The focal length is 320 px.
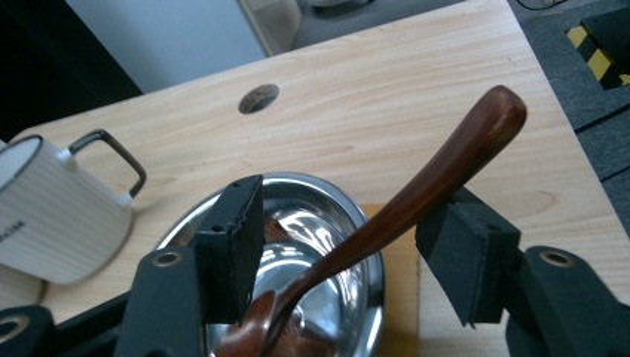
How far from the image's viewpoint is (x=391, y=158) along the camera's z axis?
228 millimetres

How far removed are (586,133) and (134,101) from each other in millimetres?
1048

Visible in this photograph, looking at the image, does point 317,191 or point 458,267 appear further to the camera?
point 317,191

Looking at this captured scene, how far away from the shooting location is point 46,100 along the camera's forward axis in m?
1.35

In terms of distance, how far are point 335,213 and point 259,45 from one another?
152.7 cm

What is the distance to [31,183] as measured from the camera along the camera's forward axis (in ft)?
0.71

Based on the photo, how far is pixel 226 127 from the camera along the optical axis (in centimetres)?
33.8

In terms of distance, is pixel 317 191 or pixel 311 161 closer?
pixel 317 191

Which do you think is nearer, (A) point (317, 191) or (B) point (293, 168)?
(A) point (317, 191)

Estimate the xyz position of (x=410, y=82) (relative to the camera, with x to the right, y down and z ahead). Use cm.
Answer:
(8.2, -8.1, 27.2)

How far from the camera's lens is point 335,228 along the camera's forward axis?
16.8cm

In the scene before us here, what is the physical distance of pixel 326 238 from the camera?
0.18 metres

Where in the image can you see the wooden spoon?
[385, 223]

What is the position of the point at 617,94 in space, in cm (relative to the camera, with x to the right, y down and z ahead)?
(82.5, -22.8, 87.3)

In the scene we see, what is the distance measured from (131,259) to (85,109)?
59.35 inches

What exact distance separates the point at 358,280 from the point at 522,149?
0.13 meters

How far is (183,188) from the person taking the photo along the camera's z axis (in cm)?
29.8

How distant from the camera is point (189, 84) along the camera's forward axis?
1.468ft
